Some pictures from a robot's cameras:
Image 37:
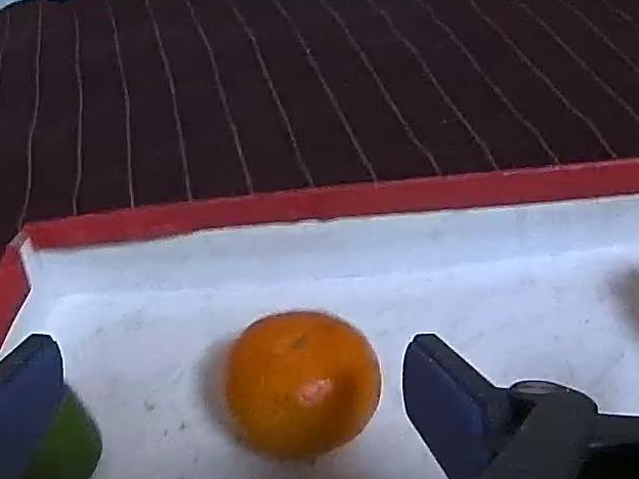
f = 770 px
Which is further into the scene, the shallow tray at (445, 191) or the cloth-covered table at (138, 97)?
In terms of distance to the camera, between the shallow tray at (445, 191) and the cloth-covered table at (138, 97) the larger belongs to the cloth-covered table.
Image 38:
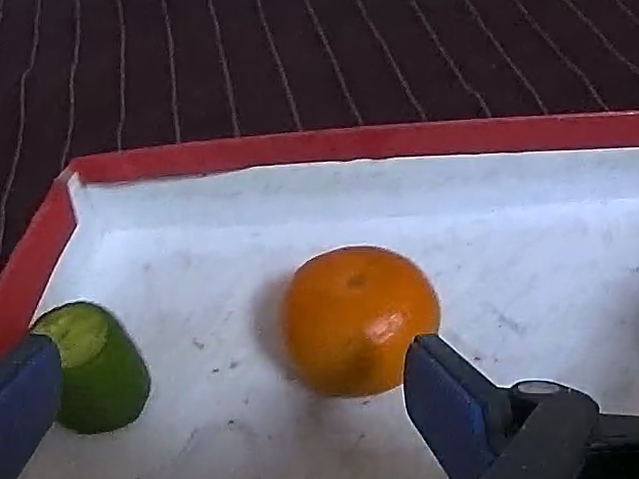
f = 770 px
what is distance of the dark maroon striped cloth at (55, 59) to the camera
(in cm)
The distance between the lens and the dark maroon striped cloth at (55, 59) is 38.8 cm.
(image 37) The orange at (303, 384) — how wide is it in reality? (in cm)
The orange at (303, 384) has a width of 4.4 cm.
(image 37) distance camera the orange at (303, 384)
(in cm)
From the lens, the orange at (303, 384) is about 19.5 cm away.
